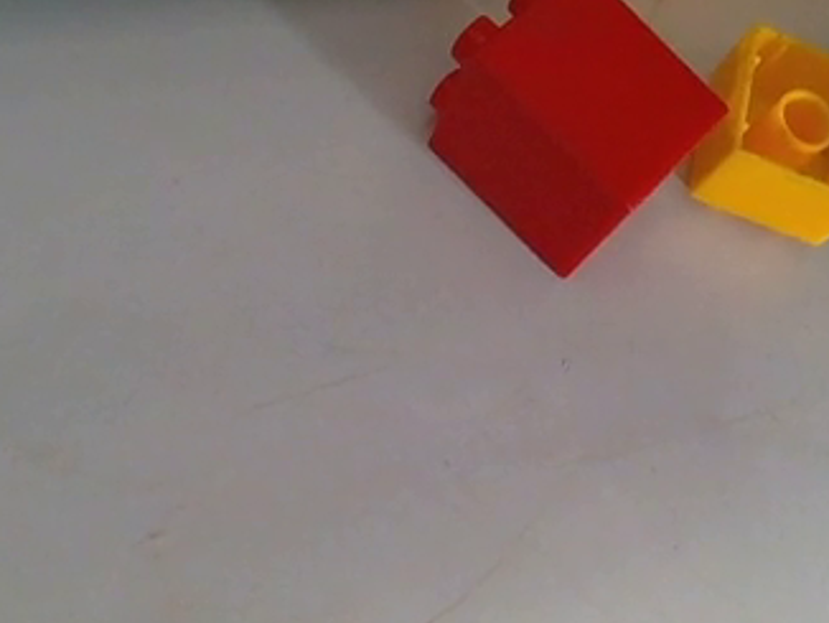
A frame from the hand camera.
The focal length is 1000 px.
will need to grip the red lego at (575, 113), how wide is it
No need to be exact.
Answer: The red lego at (575, 113) is approximately 4 cm in width.
